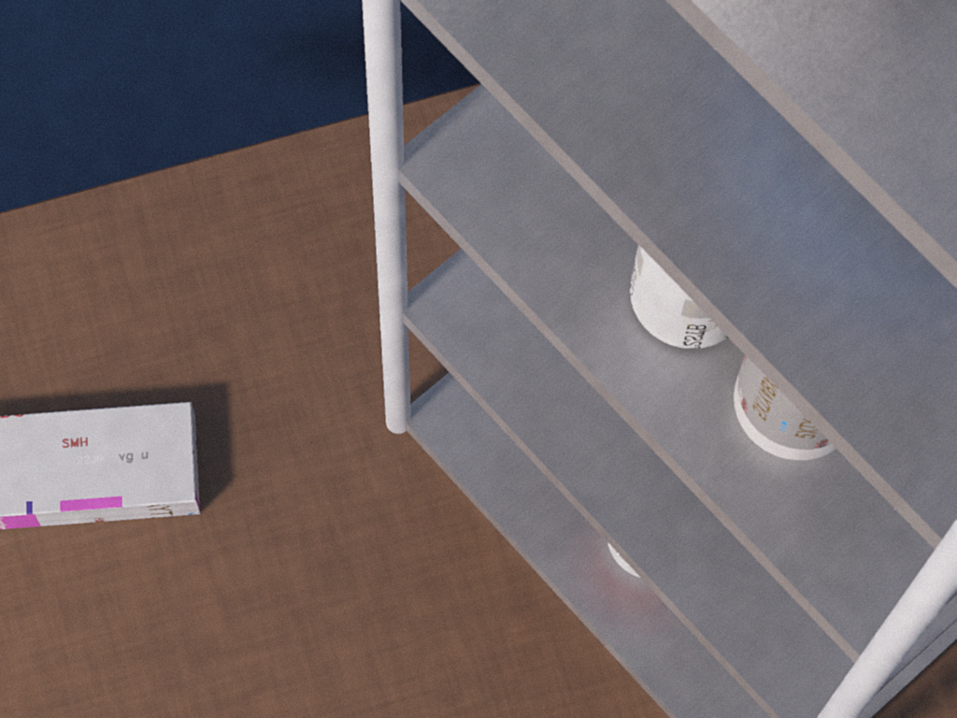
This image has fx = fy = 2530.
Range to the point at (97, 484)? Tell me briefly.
Its depth is about 1.45 m.
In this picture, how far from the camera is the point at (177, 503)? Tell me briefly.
Depth: 1.45 m.
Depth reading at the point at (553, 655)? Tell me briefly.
I'd estimate 1.45 m.
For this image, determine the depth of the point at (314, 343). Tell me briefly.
1.51 m, roughly.
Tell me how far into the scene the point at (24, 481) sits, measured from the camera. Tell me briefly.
Somewhere near 1.45 m.
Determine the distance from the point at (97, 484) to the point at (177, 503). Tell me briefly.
The distance is about 0.05 m.
